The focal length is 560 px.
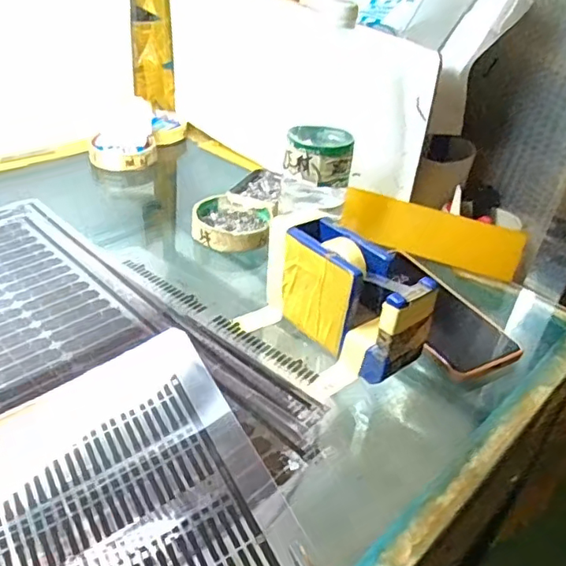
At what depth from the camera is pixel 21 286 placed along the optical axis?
47.4 centimetres

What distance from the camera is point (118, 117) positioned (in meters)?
0.743

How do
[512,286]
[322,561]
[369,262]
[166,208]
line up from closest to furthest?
1. [369,262]
2. [322,561]
3. [512,286]
4. [166,208]

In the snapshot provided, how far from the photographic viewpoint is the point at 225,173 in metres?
0.879

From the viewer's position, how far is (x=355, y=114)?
2.000 feet

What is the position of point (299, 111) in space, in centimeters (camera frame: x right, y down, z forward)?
(2.0, -21.1, 68.7)

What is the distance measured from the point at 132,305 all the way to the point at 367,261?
198 millimetres

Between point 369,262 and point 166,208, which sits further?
point 166,208

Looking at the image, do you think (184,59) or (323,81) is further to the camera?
(184,59)

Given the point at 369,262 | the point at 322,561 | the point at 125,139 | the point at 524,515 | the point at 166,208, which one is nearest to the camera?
the point at 369,262

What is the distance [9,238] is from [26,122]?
0.860ft

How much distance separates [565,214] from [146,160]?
1.581 ft

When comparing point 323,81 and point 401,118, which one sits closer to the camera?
point 401,118

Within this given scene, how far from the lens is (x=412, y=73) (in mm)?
519

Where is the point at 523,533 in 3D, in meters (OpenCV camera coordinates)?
(0.513, 0.535, 1.191)

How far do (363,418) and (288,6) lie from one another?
46.3cm

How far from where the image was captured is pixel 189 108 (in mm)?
817

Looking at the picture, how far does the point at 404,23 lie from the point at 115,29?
42.6 centimetres

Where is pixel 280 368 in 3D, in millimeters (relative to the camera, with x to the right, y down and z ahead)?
(-2, 64, 420)

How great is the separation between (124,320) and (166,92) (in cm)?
49.0

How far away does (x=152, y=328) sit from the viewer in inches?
17.53

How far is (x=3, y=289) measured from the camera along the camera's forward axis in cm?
46.8

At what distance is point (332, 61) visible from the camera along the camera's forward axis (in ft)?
1.985
